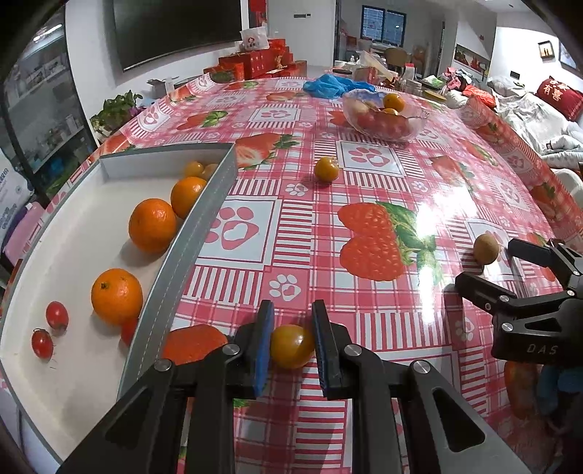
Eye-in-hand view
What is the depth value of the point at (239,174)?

About 213 mm.

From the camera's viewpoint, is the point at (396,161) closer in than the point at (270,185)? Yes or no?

No.

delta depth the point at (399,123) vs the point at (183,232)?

About 101 mm.

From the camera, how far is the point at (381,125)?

About 236 mm.

